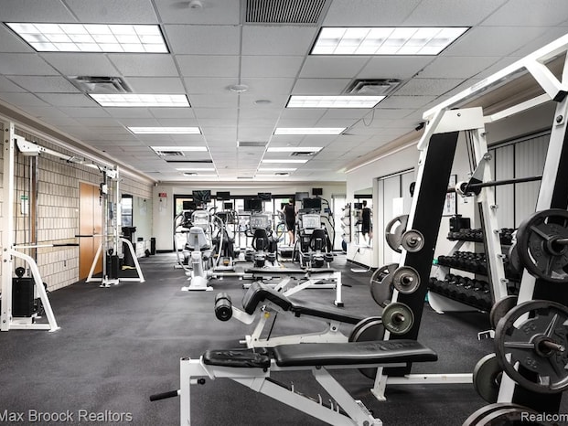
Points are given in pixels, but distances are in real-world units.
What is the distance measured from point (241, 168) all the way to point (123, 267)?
3913mm

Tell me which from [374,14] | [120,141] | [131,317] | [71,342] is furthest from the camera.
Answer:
[120,141]

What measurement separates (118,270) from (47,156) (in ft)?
7.56

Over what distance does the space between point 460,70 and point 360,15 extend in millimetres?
1612

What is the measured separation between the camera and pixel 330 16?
2.74 meters

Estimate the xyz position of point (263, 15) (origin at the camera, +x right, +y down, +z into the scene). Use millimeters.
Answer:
(-143, -1404, 2704)

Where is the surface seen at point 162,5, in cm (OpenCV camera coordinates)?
(-82, -139, 257)

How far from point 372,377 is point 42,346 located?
296 cm

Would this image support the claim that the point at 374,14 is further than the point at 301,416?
Yes

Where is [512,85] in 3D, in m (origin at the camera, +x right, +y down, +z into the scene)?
(2.51, -1.40, 4.17)

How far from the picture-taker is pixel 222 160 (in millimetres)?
9102

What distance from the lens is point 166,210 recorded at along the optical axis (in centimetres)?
1413

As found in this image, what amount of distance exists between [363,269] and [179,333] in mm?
5979

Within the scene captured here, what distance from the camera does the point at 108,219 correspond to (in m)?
7.40

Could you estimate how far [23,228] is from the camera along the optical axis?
5381 mm

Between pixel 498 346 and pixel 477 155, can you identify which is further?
pixel 477 155

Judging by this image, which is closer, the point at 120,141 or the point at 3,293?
the point at 3,293

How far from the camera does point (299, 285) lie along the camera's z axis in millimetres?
4480

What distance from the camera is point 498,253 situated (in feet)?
7.88

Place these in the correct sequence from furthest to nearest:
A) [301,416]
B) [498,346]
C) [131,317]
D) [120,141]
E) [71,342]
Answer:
[120,141], [131,317], [71,342], [301,416], [498,346]

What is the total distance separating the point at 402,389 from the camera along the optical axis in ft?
8.56

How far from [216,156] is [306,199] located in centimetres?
225

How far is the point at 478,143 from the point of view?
8.48 ft
